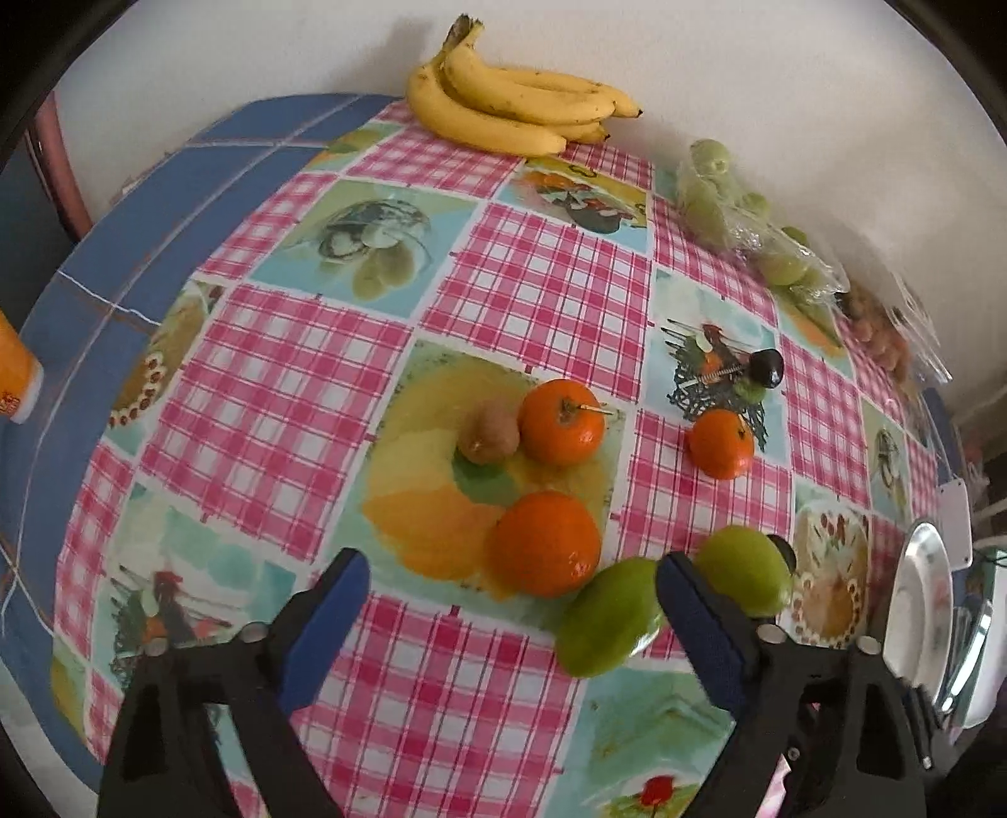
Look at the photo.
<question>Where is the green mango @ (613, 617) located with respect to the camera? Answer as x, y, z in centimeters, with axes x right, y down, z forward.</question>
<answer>(3.8, 6.4, 12.8)</answer>
